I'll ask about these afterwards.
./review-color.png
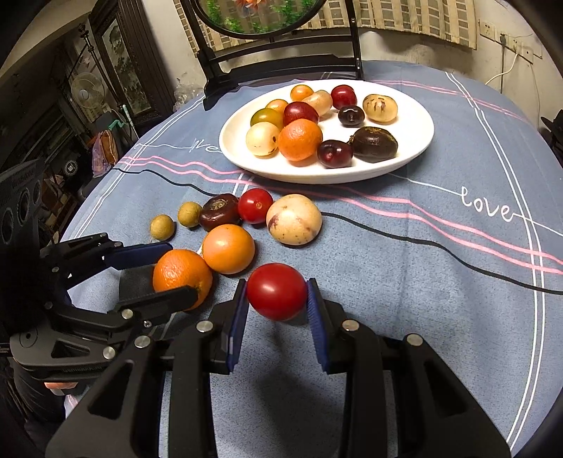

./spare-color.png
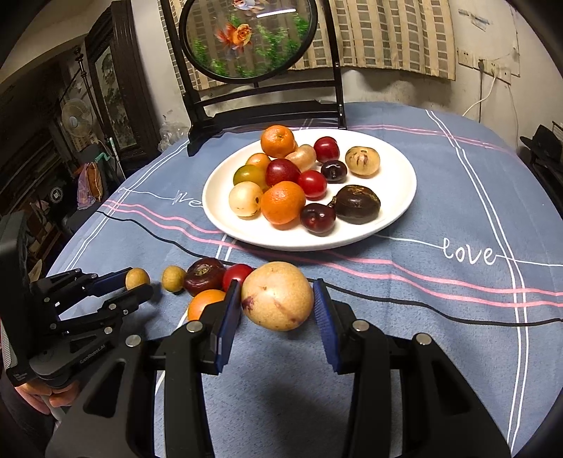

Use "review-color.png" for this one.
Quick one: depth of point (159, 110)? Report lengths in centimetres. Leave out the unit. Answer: 119.1
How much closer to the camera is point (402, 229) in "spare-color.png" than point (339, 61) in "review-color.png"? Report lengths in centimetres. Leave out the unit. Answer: 13.0
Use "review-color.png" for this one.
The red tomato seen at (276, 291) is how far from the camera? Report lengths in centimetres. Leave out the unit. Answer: 10.2
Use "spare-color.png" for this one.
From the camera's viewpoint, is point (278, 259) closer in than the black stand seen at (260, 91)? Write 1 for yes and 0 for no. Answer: 1
